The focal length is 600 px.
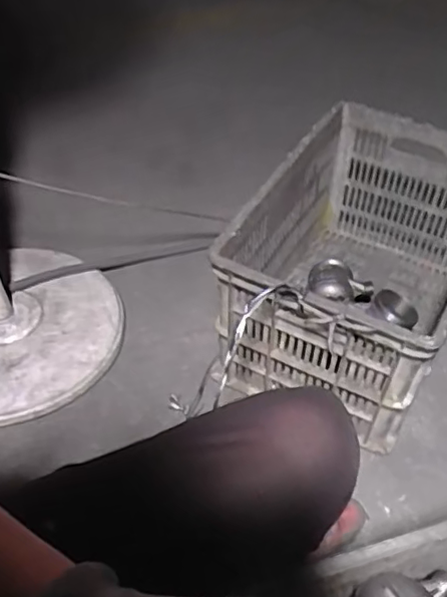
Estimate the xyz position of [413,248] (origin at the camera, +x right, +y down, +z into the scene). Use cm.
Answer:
(35.3, -9.1, 111.8)

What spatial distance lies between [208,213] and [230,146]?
1.174 feet

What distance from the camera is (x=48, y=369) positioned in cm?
94.7

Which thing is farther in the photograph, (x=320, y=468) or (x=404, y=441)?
(x=404, y=441)

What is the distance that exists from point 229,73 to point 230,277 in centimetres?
79.2

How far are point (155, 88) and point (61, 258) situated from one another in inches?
20.02

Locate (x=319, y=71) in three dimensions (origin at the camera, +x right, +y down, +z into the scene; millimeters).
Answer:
(230, -532, 1495)

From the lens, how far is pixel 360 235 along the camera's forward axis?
116.2 cm

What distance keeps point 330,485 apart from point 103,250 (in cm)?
87.4

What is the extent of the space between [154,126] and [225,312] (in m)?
0.745

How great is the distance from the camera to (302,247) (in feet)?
3.696

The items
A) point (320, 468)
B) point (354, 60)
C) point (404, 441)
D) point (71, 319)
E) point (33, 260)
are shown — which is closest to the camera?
point (320, 468)

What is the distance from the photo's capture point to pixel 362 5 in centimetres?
146.5

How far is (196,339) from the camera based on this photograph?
101.0cm

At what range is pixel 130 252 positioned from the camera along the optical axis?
1173mm

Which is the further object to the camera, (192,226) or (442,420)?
(192,226)

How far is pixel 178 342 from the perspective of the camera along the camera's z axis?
39.74 inches

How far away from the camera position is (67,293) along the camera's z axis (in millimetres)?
1044

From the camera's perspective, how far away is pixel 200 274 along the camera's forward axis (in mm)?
1128

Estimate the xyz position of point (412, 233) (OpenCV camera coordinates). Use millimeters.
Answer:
(346, -116, 1103)

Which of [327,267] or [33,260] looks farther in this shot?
[33,260]

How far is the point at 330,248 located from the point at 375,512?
53.9 centimetres

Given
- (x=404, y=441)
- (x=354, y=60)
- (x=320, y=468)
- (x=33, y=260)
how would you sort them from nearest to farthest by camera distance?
(x=320, y=468) < (x=404, y=441) < (x=33, y=260) < (x=354, y=60)
